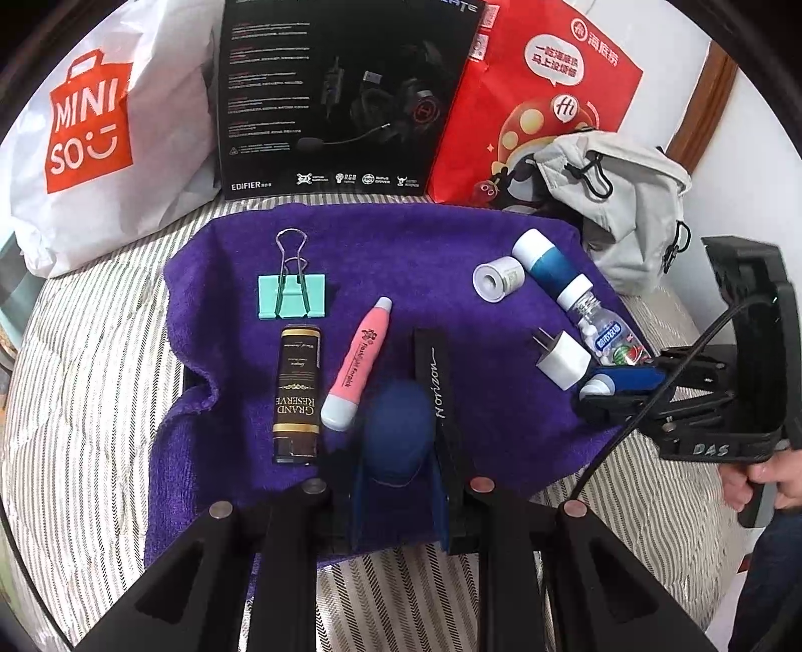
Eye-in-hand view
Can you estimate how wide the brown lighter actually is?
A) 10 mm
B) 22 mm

B

